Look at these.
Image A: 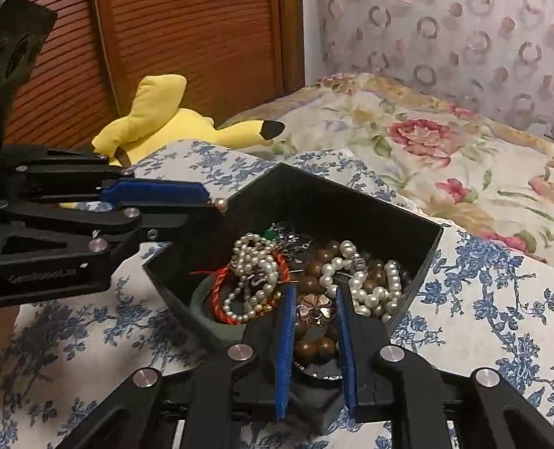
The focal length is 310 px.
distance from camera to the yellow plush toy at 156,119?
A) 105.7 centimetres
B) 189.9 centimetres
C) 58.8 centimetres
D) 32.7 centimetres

C

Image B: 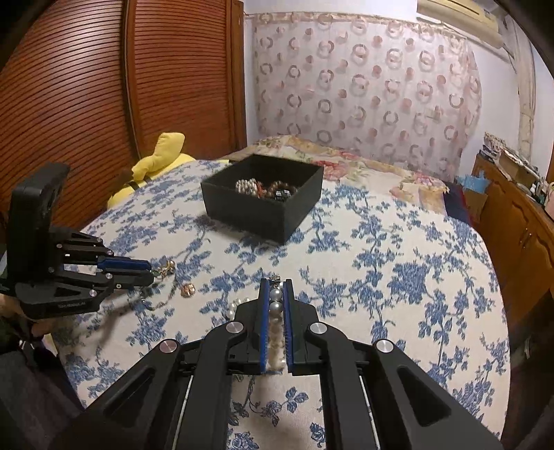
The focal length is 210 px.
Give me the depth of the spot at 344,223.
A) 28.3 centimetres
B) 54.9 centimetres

A

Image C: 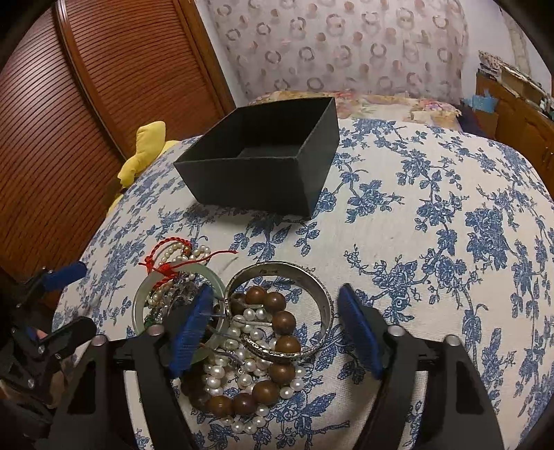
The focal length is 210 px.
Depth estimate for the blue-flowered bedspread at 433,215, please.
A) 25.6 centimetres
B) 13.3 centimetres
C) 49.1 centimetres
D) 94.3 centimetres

B

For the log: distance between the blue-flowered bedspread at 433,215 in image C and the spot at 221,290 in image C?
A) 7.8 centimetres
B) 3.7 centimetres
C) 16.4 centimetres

C

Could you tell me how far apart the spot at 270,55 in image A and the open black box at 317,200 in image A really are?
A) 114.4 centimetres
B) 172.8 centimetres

A

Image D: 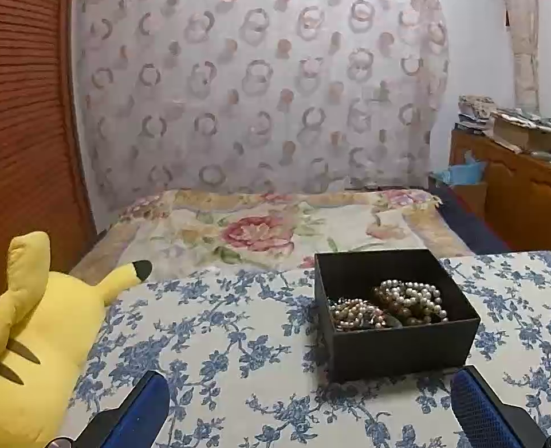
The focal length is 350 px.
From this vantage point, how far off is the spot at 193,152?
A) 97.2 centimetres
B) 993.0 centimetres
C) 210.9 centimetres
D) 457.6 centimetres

C

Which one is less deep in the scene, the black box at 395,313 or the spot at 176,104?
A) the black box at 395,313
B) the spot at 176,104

A

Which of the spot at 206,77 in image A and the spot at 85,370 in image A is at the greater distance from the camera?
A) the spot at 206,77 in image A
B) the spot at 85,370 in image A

A

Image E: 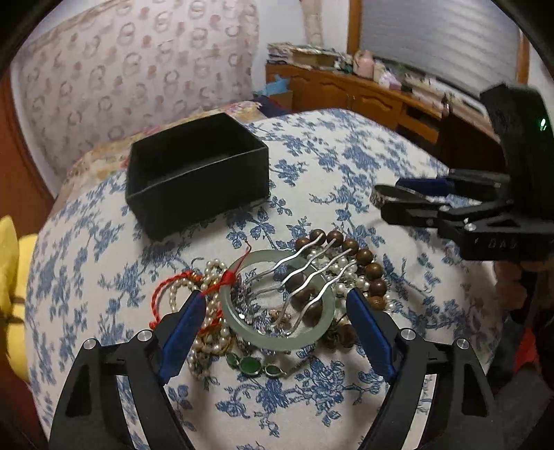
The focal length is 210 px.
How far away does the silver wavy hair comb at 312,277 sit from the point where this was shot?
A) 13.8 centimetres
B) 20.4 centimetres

A

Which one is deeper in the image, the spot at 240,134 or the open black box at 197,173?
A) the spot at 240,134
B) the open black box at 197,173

A

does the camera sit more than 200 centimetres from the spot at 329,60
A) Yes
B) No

B

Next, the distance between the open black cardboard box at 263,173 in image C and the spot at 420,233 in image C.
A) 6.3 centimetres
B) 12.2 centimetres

B

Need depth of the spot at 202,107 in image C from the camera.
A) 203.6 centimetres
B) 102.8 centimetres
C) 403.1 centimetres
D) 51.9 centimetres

B

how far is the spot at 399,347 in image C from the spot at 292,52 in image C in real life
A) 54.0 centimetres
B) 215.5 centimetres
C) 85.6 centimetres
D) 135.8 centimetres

B

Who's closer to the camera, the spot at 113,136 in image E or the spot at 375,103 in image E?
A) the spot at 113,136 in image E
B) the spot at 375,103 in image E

B

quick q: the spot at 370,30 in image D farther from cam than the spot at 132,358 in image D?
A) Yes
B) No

A

